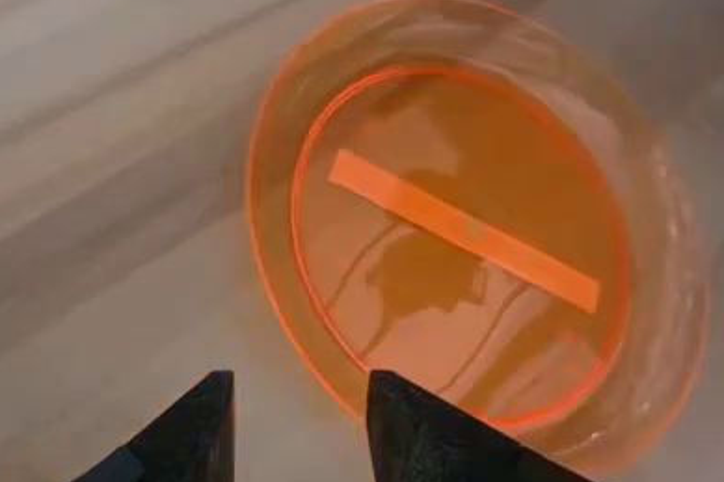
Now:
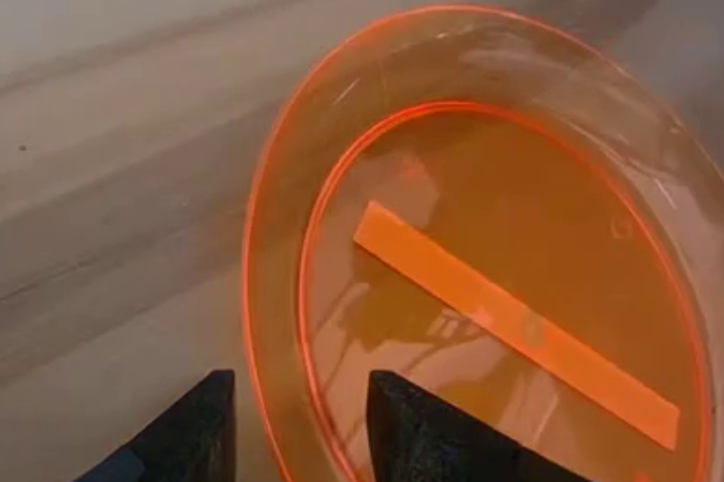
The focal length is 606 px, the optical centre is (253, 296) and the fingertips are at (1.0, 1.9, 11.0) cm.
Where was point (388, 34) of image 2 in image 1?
[348, 24]
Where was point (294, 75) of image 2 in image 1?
[272, 67]
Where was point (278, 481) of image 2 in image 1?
[305, 374]
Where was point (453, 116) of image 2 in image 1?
[406, 79]
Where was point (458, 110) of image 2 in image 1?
[410, 74]
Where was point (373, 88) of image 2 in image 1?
[338, 67]
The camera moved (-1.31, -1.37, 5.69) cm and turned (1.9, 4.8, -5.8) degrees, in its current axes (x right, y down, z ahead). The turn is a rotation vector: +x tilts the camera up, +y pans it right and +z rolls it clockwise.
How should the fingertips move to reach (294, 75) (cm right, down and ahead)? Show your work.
Match in image 1: (272, 67)
Lens distortion: small
With the camera's turn undone = (272, 67) rotated by (-1.9, -4.8, 5.8) degrees = (243, 90)
Shift in x = 243 − 294 = -51 px
Pixels from centre = 243 − 253 = -10 px
Depth = (focal length × move right − pixels from centre × move ahead) ÷ shift = (606 × (-1.31) − (-10) × 5.69) ÷ (-51) = (-793.86 − (-56.9)) ÷ (-51) = -736.96 ÷ (-51) = 14.5 cm
Right of the camera = (x − centre x) × depth ÷ focal length = (294 − 253) × 14.5 ÷ 606 = 1.0 cm
Down from the camera = (y − centre y) × depth ÷ focal length = (75 − 296) × 14.5 ÷ 606 = -5.3 cm
Offset = (right, down, depth) − fingertips = (1.0, -5.3, 14.5) − (1.0, 1.9, 11.0) = (0.0, -7.2, 3.5) cm
Between the fingers? no
